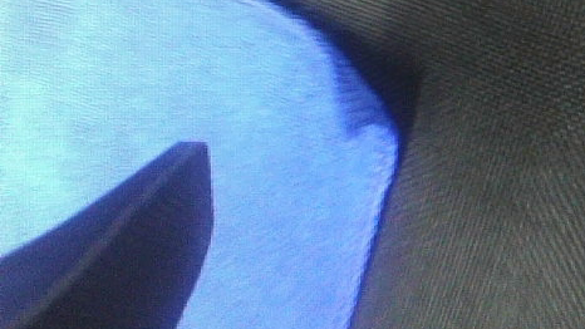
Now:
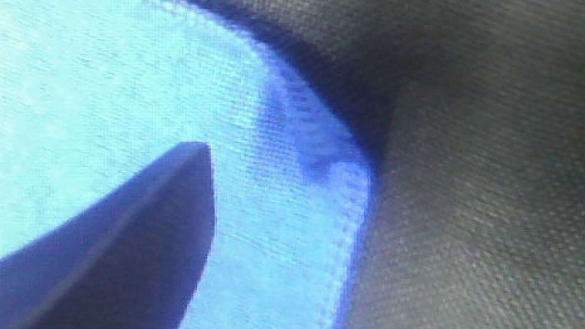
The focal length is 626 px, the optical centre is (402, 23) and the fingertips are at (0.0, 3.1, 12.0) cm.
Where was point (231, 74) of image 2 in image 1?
[287, 56]
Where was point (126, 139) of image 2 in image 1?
[196, 110]
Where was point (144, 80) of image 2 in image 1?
[218, 61]
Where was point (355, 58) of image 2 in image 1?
[391, 44]
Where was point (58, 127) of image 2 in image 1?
[143, 99]
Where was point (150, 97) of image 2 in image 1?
[217, 75]
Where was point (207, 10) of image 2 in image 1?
[271, 2]
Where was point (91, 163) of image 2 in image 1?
[164, 131]
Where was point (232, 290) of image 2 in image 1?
[277, 244]
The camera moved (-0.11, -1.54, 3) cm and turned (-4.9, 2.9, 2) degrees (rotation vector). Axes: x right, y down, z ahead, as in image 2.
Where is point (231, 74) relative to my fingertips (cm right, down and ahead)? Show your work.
Match in image 1: (287, 56)
Lens distortion: small
Corrected for the turn = (287, 56) rotated by (4.9, -2.9, -2) degrees = (254, 7)
Shift in y = 7 - 74 = -67 px
Pixels from centre = 7 - 23 = -16 px
Depth = (focal length · move down - pixels from centre · move ahead) / shift = (626 · (-1.54) - (-16) · 3) / (-67) = (-964.04 - (-48)) / (-67) = -916.04 / (-67) = 13.7 cm
Right of the camera = (x - centre x) · depth / focal length = (231 - 402) · 13.7 / 626 = -3.7 cm
Down from the camera = (y - centre y) · depth / focal length = (74 - 23) · 13.7 / 626 = 1.1 cm
From the fingertips = (right, down, depth) - fingertips = (-3.7, 1.1, 13.7) - (0.0, 3.1, 12.0) = (-3.7, -2.0, 1.7) cm
Between the fingers? no
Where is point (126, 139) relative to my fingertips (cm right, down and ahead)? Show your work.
Match in image 1: (196, 110)
Lens distortion: small
Corrected for the turn = (196, 110) rotated by (4.9, -2.9, -2) degrees = (165, 65)
Shift in y = 65 - 139 = -74 px
Pixels from centre = 65 - 23 = 42 px
Depth = (focal length · move down - pixels from centre · move ahead) / shift = (626 · (-1.54) - 42 · 3) / (-74) = (-964.04 - 126) / (-74) = -1090.04 / (-74) = 14.7 cm
Right of the camera = (x - centre x) · depth / focal length = (126 - 402) · 14.7 / 626 = -6.5 cm
Down from the camera = (y - centre y) · depth / focal length = (139 - 23) · 14.7 / 626 = 2.7 cm
From the fingertips = (right, down, depth) - fingertips = (-6.5, 2.7, 14.7) - (0.0, 3.1, 12.0) = (-6.5, -0.4, 2.7) cm
Between the fingers? no
